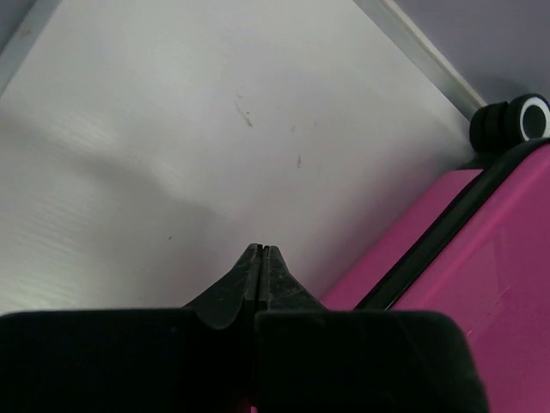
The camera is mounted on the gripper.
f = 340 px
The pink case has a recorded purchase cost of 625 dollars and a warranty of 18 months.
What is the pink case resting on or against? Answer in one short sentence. The pink case is against a pale, scuffed flat surface.
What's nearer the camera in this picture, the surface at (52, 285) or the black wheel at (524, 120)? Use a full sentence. Of the surface at (52, 285) and the black wheel at (524, 120), the camera is closer to the surface at (52, 285).
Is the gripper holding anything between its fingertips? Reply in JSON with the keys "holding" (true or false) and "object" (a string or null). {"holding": false, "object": null}
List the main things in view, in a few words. Pink case, black wheels, pale surface, metal edging, black gripper
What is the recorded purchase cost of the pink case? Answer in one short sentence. The recorded purchase cost of the pink case is 625 dollars.
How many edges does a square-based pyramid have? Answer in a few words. Eight edges
